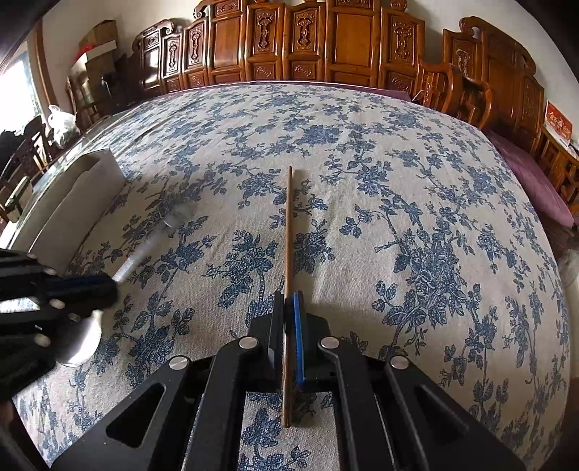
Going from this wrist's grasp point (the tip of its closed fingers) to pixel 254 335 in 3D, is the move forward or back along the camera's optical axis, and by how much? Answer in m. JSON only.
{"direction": "back", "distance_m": 0.042}

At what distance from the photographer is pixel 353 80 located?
832mm

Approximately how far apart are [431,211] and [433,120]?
30.4 cm

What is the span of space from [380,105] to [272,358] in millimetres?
451

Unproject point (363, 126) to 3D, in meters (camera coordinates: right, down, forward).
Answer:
(0.107, -0.169, 0.275)

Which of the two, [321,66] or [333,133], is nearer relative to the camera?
[333,133]

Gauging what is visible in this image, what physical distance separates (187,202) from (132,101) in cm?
189.1

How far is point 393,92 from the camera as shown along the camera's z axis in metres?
0.754

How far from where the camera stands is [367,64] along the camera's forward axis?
2.463 ft

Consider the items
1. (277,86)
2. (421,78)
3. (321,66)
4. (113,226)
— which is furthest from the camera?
(321,66)

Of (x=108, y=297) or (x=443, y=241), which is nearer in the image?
(x=108, y=297)

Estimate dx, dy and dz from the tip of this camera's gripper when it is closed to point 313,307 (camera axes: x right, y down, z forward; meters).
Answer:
(0.014, 0.001, -0.001)

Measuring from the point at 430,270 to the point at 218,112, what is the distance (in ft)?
1.334

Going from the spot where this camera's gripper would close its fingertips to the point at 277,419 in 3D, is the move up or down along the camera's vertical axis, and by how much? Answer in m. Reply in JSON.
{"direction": "down", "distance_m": 0.054}

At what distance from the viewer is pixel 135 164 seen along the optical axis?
25.5 centimetres

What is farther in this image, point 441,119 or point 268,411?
point 441,119

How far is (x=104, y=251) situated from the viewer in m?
0.163

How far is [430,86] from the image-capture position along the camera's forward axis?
20.42 inches

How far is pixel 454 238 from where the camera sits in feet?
0.496

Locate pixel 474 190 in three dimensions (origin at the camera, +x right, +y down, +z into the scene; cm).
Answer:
(22.3, -6.5, 19.1)

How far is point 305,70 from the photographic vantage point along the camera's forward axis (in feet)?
2.864

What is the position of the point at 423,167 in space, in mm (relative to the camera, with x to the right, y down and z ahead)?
(155, -88, 212)

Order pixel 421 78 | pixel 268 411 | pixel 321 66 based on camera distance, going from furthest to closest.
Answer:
1. pixel 321 66
2. pixel 421 78
3. pixel 268 411

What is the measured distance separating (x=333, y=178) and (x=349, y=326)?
13.6 cm

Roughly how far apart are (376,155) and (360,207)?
0.315 ft

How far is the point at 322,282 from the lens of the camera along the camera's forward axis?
5.41 inches

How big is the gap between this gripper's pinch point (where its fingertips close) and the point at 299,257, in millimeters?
35
